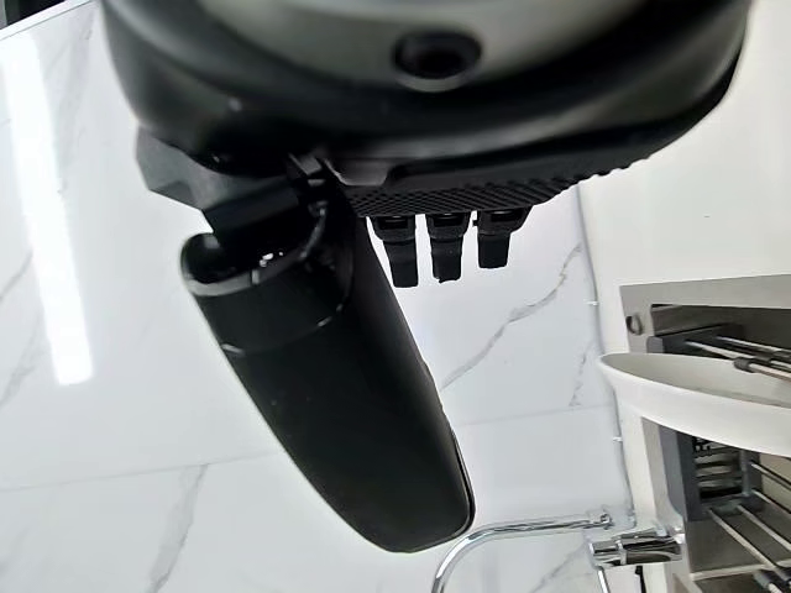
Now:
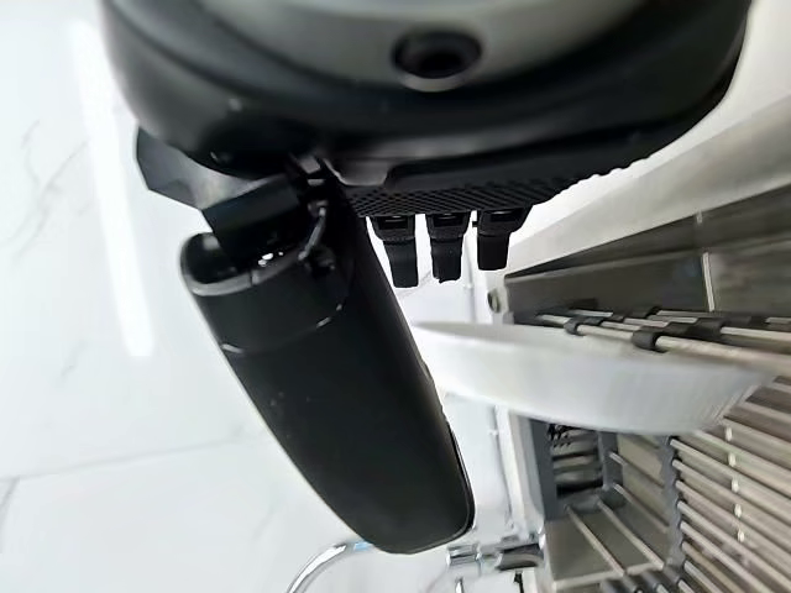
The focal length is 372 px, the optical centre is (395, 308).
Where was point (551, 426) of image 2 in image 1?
[694, 439]
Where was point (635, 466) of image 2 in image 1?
[779, 476]
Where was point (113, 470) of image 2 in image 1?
[283, 462]
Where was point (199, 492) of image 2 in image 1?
hidden
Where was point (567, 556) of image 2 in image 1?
[706, 552]
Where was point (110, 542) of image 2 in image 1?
[282, 522]
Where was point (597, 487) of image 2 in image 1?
[736, 493]
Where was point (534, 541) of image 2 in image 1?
[670, 538]
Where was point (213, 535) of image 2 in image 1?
hidden
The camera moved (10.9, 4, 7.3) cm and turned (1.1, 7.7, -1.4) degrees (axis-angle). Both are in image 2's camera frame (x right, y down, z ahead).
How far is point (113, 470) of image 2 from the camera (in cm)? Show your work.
Same point in image 1: (283, 462)
Lens distortion: small
With the camera's turn undone = (283, 462) rotated by (-1.1, -7.7, 1.4) degrees = (220, 475)
Shift in x = 220 − 113 = 107 px
Pixels from centre = 220 − 395 = -175 px
Depth = (focal length × move right − pixels from centre × move ahead) ÷ shift = (372 × 10.9 − (-175) × 7.3) ÷ 107 = (4054.8 − (-1277.5)) ÷ 107 = 5332.3 ÷ 107 = 49.8 cm
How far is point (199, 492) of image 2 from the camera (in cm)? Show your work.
Same point in image 1: hidden, so can't triangulate
Depth by eye ≈ 50.6 cm
